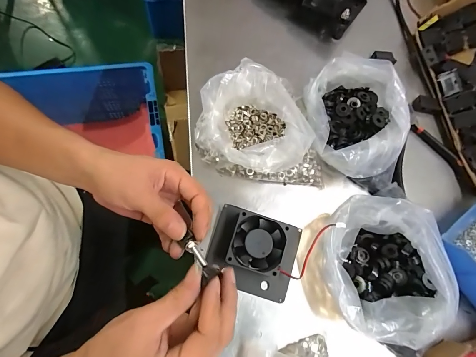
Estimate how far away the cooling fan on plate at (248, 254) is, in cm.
32.6
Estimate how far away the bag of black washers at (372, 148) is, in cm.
36.6
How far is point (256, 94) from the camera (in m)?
0.32
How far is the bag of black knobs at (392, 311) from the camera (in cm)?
30.9
